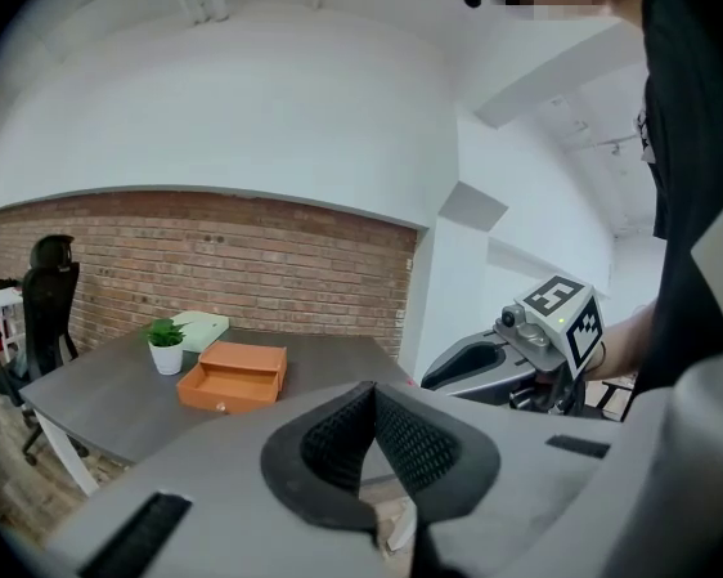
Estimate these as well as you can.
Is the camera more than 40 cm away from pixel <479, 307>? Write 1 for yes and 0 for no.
1

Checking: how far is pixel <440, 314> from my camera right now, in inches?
40.0 in from the camera.

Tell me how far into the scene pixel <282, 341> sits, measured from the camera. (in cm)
About 88.2 cm.

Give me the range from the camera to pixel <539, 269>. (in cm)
139.0 cm from the camera.

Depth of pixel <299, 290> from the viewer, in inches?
Roughly 39.6 in from the viewpoint.

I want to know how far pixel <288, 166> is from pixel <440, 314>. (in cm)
The distance is about 107.5 cm.

